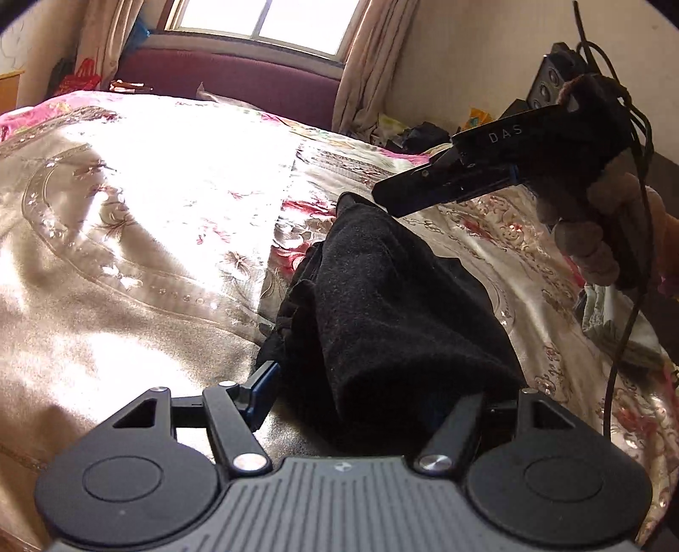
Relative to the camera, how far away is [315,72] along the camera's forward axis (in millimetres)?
1831

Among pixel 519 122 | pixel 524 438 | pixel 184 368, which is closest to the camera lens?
pixel 524 438

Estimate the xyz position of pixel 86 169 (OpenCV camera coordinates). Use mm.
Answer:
(-325, -162, 280)

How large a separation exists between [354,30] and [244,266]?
244.4cm

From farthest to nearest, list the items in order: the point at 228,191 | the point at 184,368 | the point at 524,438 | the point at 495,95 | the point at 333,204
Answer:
1. the point at 495,95
2. the point at 333,204
3. the point at 228,191
4. the point at 184,368
5. the point at 524,438

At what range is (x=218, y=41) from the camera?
153.8 cm

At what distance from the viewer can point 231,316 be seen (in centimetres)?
21.2

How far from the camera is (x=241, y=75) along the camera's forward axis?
1646 millimetres

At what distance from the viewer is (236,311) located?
0.713 feet

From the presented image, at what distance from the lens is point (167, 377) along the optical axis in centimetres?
15.9

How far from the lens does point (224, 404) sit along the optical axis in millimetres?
88

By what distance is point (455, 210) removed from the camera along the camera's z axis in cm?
77.1

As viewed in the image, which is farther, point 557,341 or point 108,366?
point 557,341

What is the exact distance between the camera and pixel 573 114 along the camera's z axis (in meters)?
0.133

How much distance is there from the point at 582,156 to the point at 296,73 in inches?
85.99

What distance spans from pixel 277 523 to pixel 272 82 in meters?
2.279

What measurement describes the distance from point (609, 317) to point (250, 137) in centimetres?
85.9

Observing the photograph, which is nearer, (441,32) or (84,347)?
(84,347)

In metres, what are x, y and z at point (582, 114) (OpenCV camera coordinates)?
(0.150, -0.114, 0.131)

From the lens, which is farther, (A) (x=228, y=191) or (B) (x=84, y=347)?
(A) (x=228, y=191)

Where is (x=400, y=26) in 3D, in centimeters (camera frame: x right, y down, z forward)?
(40.9, -190.2, 160.2)

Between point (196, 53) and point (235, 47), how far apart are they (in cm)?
28.0

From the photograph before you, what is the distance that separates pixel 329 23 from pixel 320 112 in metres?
0.815
